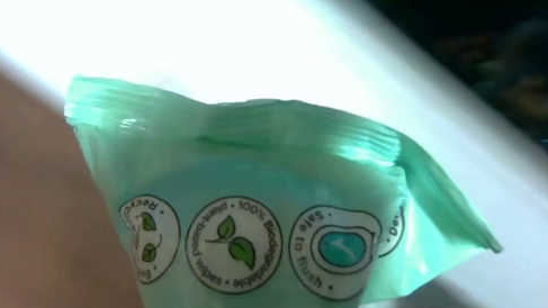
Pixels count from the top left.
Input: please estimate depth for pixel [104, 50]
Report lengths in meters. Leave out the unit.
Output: 0.482
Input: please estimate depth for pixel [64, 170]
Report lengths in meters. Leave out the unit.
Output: 0.522
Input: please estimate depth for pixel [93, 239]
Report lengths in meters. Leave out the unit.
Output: 0.488
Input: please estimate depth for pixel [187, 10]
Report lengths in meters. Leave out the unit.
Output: 0.420
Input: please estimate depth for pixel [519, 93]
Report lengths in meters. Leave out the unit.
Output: 0.490
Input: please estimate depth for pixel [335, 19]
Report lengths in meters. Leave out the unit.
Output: 0.412
